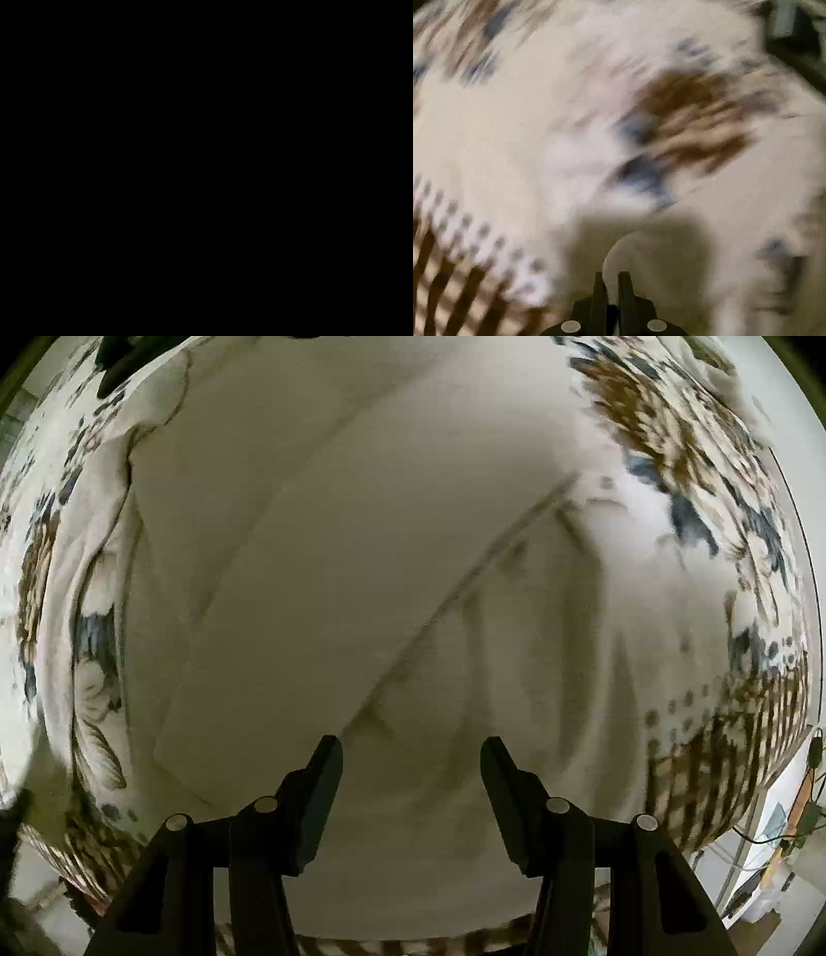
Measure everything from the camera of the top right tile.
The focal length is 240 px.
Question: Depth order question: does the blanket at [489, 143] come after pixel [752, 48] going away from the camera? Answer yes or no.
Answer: No.

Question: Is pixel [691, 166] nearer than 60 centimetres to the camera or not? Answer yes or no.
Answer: Yes.

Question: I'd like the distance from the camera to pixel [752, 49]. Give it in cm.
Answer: The camera sees pixel [752, 49] at a depth of 33.6 centimetres.

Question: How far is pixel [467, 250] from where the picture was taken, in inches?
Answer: Pixel [467, 250] sits 7.2 inches from the camera.

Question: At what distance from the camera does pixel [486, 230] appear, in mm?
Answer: Measured from the camera, pixel [486, 230] is 190 millimetres away.

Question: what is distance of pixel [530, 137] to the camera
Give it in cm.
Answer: The depth of pixel [530, 137] is 22.0 centimetres.

